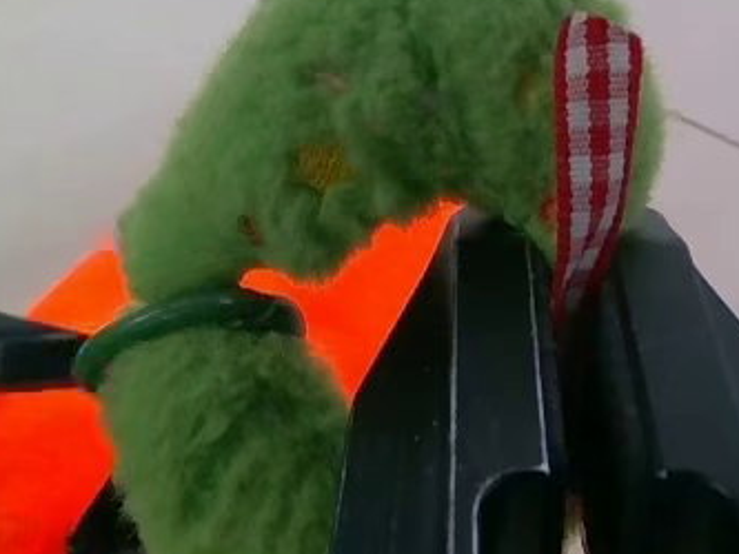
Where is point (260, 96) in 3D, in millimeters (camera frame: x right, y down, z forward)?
(-10, -17, 80)

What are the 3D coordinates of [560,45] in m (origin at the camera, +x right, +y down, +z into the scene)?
(0.016, -0.019, 0.069)

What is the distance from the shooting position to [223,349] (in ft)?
0.295

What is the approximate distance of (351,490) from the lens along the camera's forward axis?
6.9cm

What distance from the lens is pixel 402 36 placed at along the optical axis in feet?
0.245

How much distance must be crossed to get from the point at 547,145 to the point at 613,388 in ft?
0.070

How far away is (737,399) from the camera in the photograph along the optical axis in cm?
6.2

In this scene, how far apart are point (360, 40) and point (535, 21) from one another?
0.015 meters

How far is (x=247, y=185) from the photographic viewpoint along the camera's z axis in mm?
84

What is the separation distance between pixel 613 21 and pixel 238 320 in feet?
0.155

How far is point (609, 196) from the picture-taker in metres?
0.071

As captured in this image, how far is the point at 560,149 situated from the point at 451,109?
11 millimetres

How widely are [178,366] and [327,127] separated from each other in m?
0.029

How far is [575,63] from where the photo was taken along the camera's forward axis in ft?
0.222

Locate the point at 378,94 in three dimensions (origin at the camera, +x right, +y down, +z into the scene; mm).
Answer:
(1, -16, 76)

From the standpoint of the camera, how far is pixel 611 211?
2.81 inches

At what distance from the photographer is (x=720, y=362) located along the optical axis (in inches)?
2.55

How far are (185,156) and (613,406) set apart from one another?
48 millimetres
